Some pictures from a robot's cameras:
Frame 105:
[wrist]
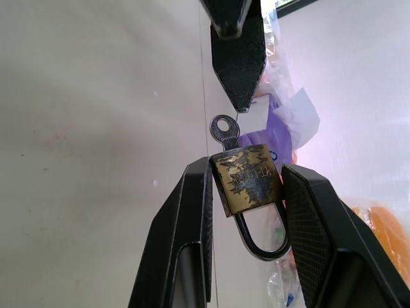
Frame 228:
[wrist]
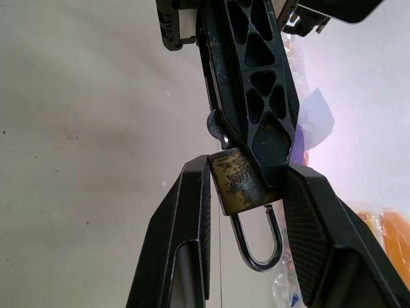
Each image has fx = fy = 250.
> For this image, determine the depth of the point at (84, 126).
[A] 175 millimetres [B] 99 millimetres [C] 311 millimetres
[A]
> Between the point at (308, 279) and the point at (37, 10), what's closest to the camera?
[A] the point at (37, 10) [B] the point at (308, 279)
[B]
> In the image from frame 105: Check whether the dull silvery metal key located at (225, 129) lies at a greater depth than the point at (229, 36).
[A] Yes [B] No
[A]
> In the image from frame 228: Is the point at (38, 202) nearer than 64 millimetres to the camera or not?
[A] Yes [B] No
[B]
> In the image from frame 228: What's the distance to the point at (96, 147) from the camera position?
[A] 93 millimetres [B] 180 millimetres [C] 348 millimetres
[B]
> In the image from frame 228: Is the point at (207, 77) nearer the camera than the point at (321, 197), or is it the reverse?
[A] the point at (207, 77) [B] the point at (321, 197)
[B]
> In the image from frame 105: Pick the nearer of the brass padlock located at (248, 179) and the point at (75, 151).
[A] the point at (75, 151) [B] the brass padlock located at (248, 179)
[B]
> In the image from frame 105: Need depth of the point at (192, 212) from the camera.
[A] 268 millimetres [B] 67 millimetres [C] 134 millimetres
[B]
